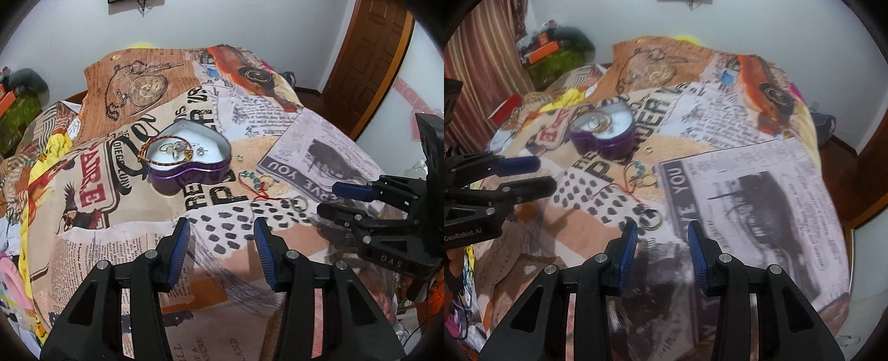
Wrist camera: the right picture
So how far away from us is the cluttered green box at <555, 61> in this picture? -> 99.6 cm.
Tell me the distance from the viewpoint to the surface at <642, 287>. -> 10.8 cm.
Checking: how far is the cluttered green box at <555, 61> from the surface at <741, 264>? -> 173.7 cm.
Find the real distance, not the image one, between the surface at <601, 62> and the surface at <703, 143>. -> 175.6 cm.
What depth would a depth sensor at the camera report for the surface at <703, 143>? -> 23.0 cm.
